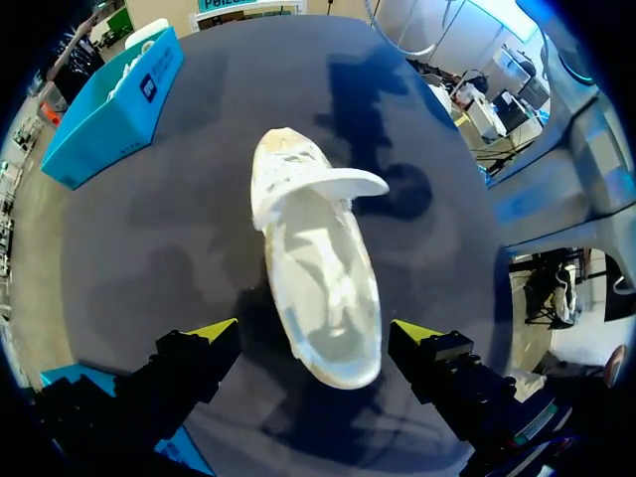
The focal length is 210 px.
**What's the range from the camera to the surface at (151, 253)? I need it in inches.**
9.2 in.

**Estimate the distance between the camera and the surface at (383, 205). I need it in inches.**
11.1 in.

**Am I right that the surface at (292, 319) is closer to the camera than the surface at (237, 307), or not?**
Yep.

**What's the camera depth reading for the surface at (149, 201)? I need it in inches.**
9.8 in.

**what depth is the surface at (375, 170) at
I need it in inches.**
11.5 in.

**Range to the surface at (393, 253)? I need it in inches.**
10.6 in.

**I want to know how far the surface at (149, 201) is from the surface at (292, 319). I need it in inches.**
11.3 in.

